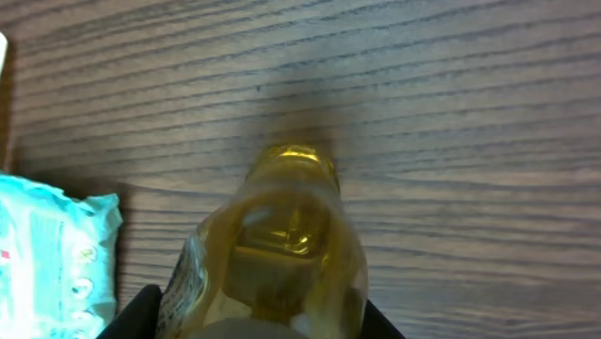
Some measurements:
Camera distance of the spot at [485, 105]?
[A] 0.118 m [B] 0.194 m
B
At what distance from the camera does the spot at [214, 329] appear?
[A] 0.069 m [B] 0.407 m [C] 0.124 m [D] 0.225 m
A
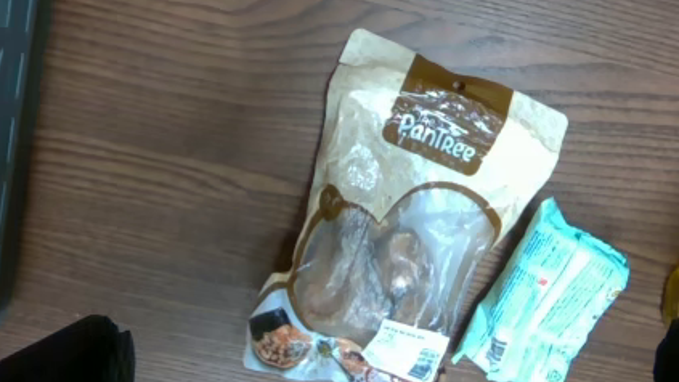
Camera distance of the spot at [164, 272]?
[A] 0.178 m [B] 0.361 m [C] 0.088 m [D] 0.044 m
B
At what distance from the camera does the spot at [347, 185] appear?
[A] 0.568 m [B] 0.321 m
B
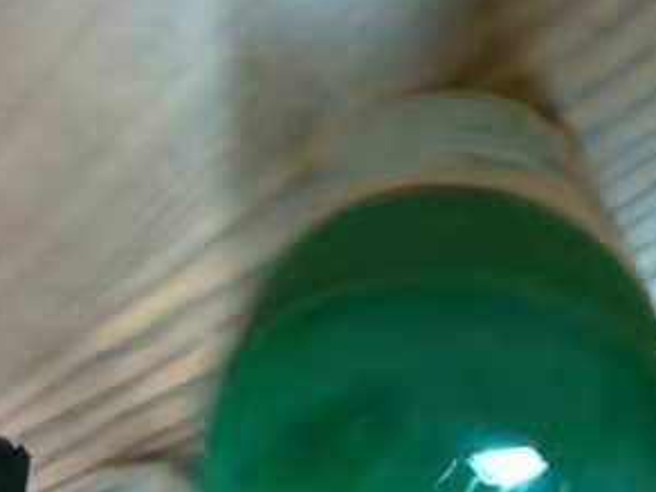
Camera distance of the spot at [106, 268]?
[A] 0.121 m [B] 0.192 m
B
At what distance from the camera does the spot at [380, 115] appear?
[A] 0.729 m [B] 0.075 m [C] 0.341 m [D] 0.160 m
D
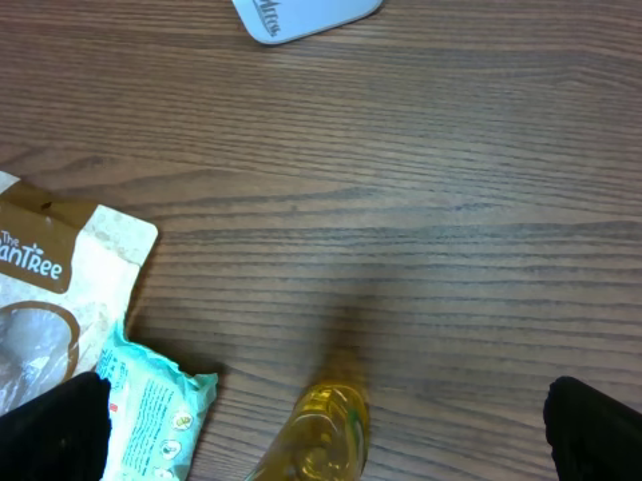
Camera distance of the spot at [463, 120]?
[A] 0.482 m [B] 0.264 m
B
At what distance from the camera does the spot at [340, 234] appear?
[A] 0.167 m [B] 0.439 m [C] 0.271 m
C
